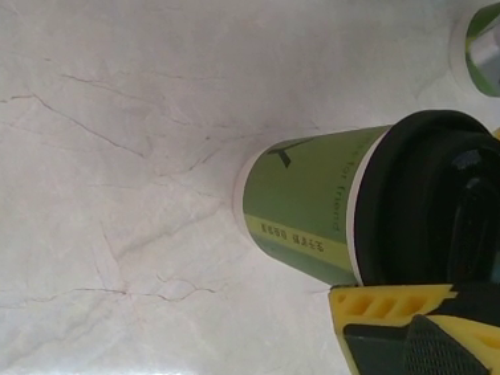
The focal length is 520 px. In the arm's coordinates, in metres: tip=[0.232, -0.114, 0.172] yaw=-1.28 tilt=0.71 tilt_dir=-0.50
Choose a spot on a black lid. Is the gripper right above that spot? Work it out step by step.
Black lid: at (443, 202)
Where the gripper would land: (9, 236)
Offset right in the picture: about 0.121 m
Offset up in the picture: about 0.017 m
Picture right, in the arm's axes = (cos(yaw), sin(yaw)) = (cos(-1.28), sin(-1.28)) = (0.287, -0.958)
Picture up, in the arm's axes = (-sin(yaw), cos(yaw)) = (0.958, 0.287)
Move = offset right * picture right + offset up * picture up = 0.121 * (0.287, -0.958) + 0.017 * (0.958, 0.287) = (0.051, -0.111) m
Goal = tip + move = (0.232, -0.114) + (0.051, -0.111) = (0.283, -0.225) m
Distance to move = sqrt(0.051^2 + (-0.111)^2) = 0.122 m
Lined up (within 0.02 m)? 0.122 >= 0.02, so no
